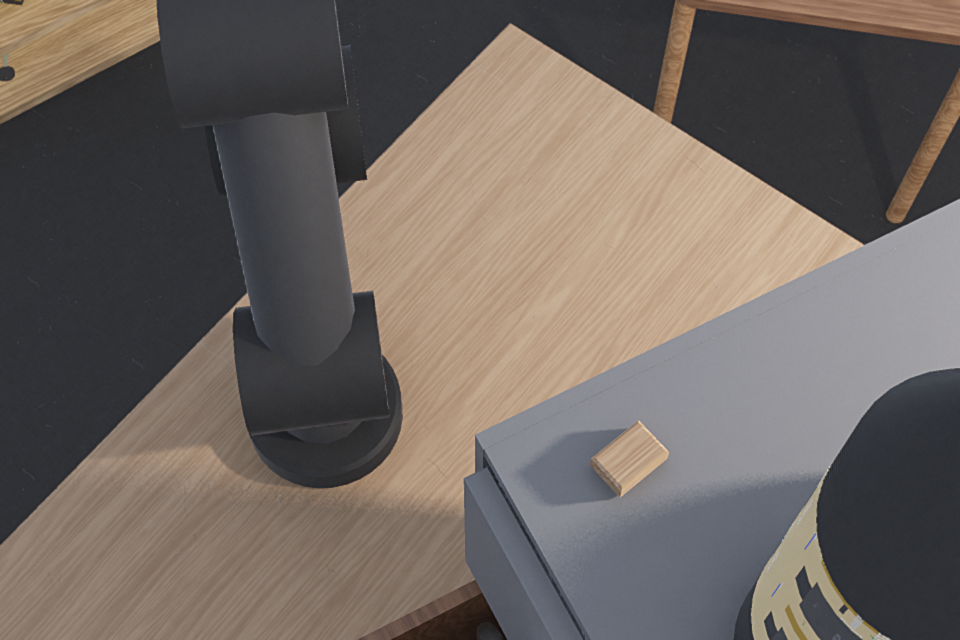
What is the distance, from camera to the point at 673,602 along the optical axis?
562mm

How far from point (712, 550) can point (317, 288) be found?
487 mm

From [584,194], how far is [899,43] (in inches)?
47.76

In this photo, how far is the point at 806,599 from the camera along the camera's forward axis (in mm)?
441

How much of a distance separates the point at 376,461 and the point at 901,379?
611 mm

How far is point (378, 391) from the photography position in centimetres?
104.8

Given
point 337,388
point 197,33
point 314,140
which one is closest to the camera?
point 197,33

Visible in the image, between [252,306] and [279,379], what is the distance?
59 mm

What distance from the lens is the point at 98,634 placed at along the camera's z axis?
1100mm

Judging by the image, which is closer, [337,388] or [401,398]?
[337,388]

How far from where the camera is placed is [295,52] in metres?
0.858

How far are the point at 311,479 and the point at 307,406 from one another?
4.27 inches

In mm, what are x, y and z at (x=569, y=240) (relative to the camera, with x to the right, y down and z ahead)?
(81, -72, 1262)

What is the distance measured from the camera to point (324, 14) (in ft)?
2.807

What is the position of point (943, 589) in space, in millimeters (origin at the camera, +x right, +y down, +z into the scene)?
(122, 71, 367)

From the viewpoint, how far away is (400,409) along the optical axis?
115.3 cm

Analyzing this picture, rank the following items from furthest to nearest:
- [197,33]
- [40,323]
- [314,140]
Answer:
1. [40,323]
2. [314,140]
3. [197,33]

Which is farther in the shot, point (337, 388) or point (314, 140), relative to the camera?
point (337, 388)

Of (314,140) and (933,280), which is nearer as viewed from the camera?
(933,280)

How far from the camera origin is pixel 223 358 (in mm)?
1208

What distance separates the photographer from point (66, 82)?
7.310ft

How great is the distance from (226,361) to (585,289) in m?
0.321

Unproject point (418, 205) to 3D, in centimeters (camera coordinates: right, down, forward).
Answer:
(-5.6, -10.5, 127.8)
